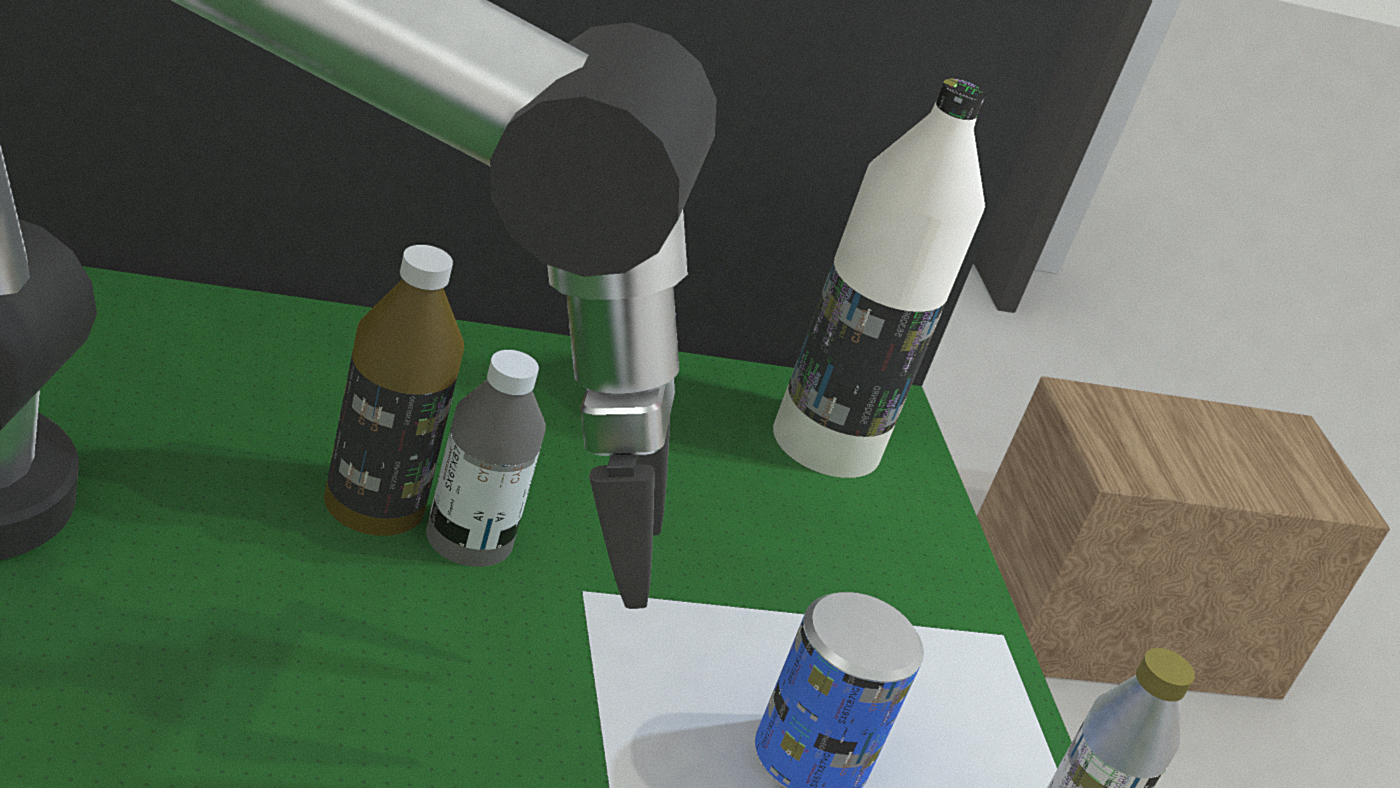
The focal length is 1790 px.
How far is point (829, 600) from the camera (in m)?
1.06
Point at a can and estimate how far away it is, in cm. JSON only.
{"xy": [838, 692], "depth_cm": 102.8}
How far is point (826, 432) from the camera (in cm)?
134.4
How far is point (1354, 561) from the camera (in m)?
2.64
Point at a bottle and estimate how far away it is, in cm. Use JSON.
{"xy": [396, 401], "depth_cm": 110.7}
